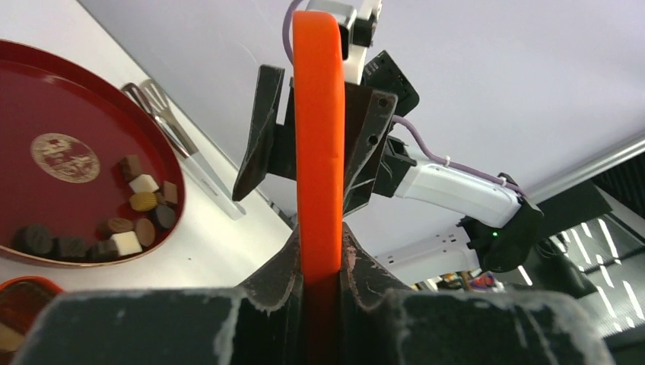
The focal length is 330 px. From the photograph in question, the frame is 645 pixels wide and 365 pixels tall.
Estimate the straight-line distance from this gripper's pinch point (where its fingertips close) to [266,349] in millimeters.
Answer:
115

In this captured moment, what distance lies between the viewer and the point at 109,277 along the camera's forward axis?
366 mm

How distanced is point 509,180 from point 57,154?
0.609 metres

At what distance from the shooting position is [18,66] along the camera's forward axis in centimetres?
40.2

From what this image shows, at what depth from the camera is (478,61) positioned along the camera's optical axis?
2.205ft

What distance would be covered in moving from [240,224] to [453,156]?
502mm

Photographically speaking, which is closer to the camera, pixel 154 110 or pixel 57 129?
pixel 57 129

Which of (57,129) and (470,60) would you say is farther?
(470,60)

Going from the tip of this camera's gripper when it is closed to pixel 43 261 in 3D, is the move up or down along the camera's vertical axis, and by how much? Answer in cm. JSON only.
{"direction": "down", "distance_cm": 5.4}

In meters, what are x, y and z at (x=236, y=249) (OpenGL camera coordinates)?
(-0.159, -0.114, -0.575)

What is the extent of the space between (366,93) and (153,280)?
345 millimetres

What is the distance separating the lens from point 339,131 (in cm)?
7.9

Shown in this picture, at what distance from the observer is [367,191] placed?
0.303 m

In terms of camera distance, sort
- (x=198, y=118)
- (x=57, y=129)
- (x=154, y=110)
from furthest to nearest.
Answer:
(x=198, y=118), (x=154, y=110), (x=57, y=129)

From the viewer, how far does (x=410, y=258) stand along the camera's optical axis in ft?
1.727

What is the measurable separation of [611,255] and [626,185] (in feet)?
3.274

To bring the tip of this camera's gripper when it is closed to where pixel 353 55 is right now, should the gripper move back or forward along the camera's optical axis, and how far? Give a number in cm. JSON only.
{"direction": "forward", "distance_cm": 14.8}

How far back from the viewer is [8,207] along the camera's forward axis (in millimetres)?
315

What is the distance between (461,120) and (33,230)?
2.423ft

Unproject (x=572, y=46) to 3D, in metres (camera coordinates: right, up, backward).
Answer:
(0.493, 0.276, -0.654)

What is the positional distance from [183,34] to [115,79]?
193mm

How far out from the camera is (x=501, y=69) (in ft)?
2.224

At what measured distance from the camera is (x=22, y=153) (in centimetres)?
35.3

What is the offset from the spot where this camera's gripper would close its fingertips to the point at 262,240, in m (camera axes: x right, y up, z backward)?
(-0.128, -0.095, -0.509)

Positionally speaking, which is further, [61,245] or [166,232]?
[166,232]

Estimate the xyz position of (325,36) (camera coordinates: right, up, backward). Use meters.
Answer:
(-0.001, 0.033, -0.074)

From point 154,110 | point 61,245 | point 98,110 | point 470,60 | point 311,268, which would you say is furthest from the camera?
point 470,60
